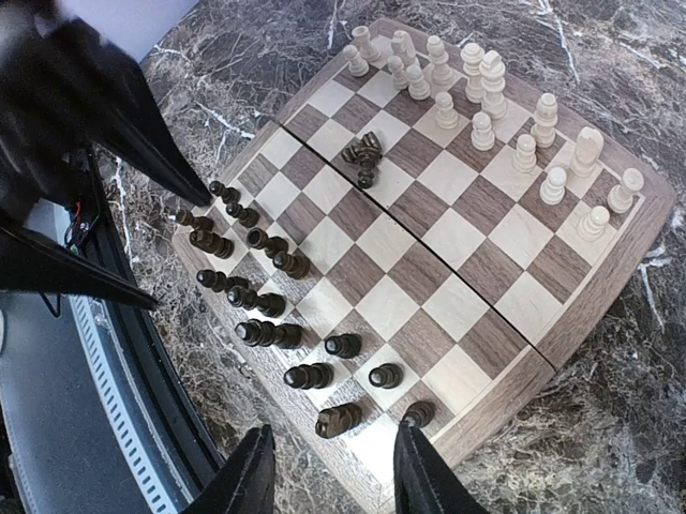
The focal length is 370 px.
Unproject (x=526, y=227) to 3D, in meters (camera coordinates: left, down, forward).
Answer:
(-0.116, -0.018, 0.199)

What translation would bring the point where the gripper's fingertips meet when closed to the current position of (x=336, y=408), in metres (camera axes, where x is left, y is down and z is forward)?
(-0.001, 0.033, 0.102)

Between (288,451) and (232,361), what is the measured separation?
8.7 cm

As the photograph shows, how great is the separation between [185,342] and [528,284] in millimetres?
281

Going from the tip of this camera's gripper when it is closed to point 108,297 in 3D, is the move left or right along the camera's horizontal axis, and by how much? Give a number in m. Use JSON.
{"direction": "left", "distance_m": 0.090}

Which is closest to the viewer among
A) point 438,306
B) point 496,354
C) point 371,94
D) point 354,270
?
point 496,354

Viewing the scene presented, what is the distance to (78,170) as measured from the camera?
0.453 meters

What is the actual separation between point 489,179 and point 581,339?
0.372 feet

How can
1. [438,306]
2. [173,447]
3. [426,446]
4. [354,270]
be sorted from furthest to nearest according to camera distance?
[173,447], [354,270], [438,306], [426,446]

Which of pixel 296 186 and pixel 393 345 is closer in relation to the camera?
pixel 393 345

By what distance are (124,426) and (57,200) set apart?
34.0cm

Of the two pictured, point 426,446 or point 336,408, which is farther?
point 336,408

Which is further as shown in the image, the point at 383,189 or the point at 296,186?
the point at 296,186

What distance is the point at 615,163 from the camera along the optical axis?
183 mm

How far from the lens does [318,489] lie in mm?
230

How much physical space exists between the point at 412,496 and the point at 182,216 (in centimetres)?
25.7

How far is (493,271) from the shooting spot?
201 mm

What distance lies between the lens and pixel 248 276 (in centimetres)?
27.0

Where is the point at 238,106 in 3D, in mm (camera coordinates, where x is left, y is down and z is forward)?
(102, -163, 366)

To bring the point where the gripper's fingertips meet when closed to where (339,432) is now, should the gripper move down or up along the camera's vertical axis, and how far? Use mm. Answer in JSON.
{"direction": "down", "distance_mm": 45}

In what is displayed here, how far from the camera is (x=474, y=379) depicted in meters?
0.190

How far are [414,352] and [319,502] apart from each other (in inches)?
5.36

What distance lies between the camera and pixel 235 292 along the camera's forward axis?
21.2 centimetres

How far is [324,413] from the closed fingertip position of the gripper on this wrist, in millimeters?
95

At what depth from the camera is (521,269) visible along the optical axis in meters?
0.195

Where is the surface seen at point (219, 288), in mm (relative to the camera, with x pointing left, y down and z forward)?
(78, 21, 245)

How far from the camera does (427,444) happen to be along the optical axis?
0.080m
